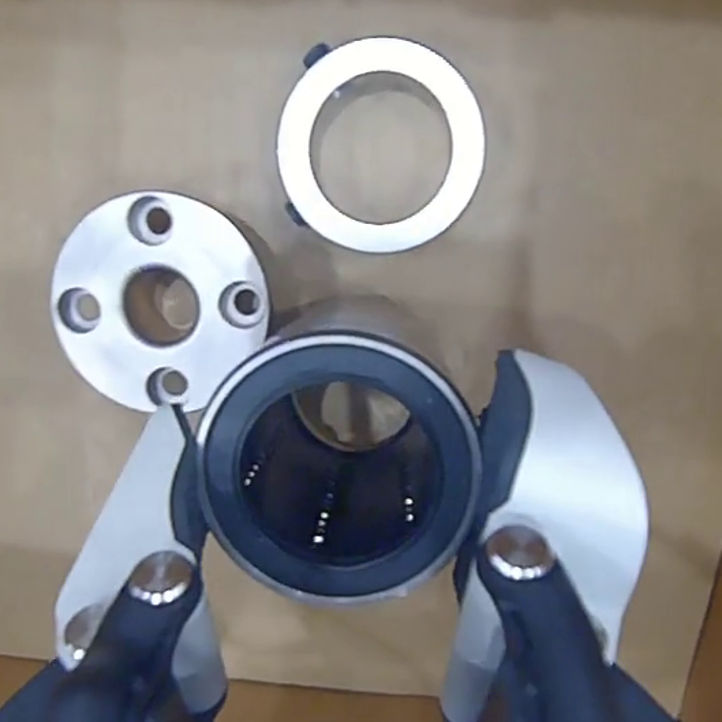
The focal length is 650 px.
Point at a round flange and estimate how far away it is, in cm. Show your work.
Pixel: (154, 288)
Opposite edges: (84, 375), (229, 220)
Size in pixels = sqrt((229 - 84)**2 + (375 - 220)**2) = 212 px
True size ~ 5.8 cm
Depth = focal length * true size / size in pixels = 650 * 5.8 / 212 = 17.8 cm
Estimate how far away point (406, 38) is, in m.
0.16
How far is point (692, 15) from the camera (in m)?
0.15
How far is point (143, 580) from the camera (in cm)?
8.6
